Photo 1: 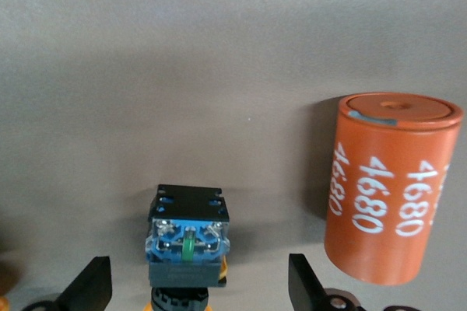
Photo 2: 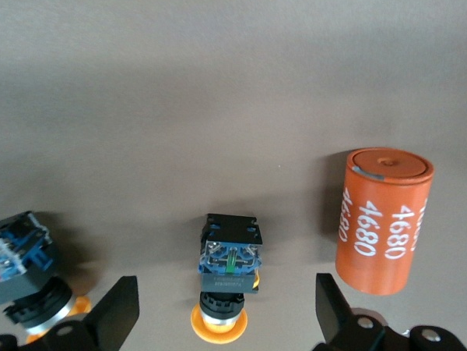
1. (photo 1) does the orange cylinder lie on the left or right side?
Right
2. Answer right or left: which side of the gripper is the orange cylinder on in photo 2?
Right
